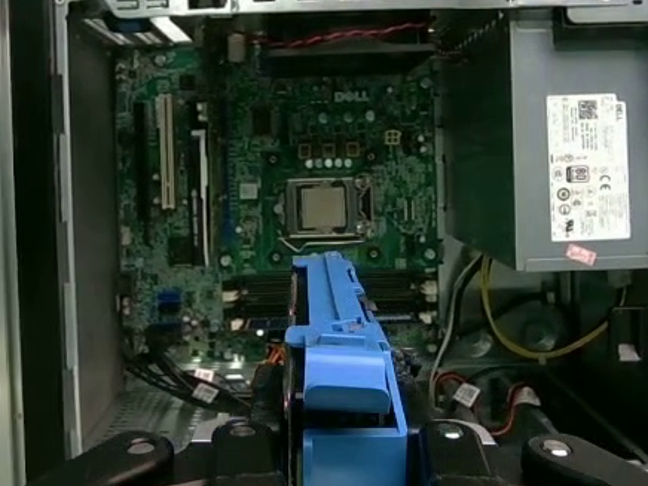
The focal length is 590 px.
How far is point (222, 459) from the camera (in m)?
0.099
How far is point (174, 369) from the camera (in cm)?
38.9
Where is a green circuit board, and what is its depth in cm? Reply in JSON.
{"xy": [287, 167], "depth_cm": 44.9}
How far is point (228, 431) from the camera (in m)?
0.109
